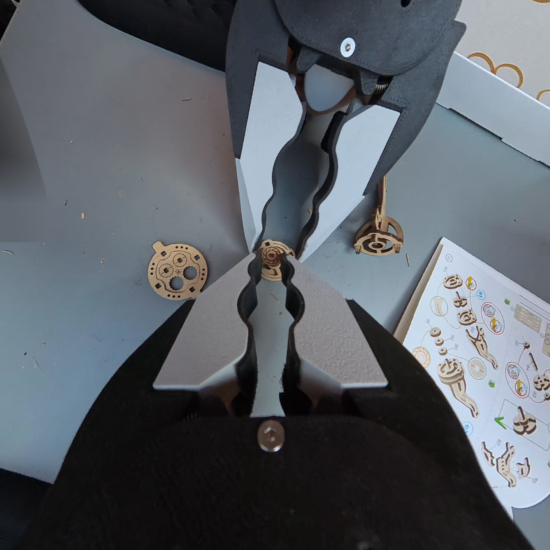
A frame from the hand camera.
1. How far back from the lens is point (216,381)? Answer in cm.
6.5
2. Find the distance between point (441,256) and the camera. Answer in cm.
18.2
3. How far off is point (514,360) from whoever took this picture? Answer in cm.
17.3
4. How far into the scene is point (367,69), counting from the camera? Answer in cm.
9.8
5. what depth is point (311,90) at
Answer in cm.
12.4
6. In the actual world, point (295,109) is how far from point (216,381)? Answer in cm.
12.0
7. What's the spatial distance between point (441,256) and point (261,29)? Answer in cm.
18.3
